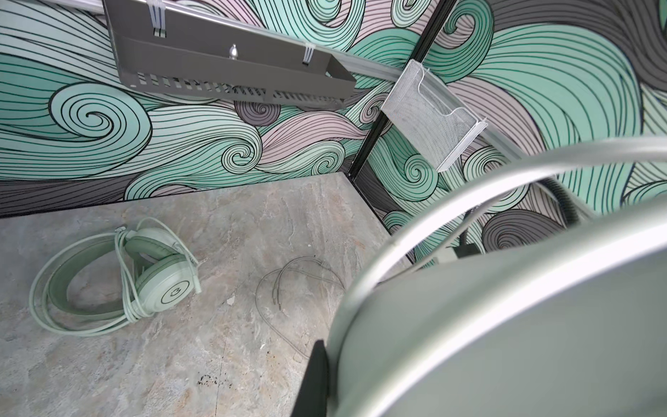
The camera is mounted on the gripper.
closest between pixel (574,103) and pixel (461,77) ... pixel (574,103)
pixel (209,261) depth estimate ... 22 inches
pixel (231,245) depth from viewpoint ... 24 inches
